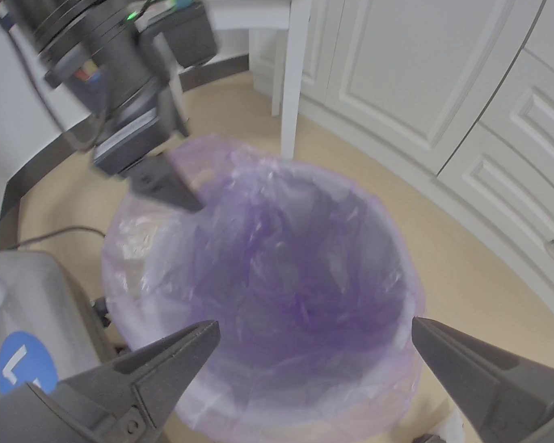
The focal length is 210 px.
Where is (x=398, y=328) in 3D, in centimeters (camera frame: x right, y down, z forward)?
(9.0, 8.3, 13.3)

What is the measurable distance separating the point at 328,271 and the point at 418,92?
0.452m

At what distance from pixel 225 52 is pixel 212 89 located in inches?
7.79

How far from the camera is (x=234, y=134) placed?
646 mm

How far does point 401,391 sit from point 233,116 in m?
0.894

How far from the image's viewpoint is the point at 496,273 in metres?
0.370

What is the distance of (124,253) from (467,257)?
0.836m

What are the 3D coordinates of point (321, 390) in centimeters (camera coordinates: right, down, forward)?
(2.6, 11.5, 11.7)

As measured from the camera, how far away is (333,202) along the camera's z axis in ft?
0.730

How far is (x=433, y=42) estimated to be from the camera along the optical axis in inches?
10.39

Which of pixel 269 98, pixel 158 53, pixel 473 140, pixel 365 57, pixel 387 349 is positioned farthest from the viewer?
pixel 269 98

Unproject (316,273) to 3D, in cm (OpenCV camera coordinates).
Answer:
(5.0, 6.7, 26.2)

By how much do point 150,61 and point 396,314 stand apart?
246mm

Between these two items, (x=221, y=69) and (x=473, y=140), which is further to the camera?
(x=221, y=69)

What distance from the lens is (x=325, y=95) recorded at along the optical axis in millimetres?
567

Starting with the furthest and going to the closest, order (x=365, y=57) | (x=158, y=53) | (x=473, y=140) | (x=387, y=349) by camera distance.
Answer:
(x=365, y=57) → (x=473, y=140) → (x=387, y=349) → (x=158, y=53)

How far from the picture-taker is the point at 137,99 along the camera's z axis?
9.9 cm

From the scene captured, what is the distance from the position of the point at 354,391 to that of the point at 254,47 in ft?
3.075

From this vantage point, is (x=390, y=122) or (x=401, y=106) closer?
(x=401, y=106)

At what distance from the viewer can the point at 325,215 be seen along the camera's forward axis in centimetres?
23.5

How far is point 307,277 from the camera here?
0.276 m

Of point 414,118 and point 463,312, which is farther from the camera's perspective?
point 414,118

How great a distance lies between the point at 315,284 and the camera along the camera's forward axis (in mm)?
266
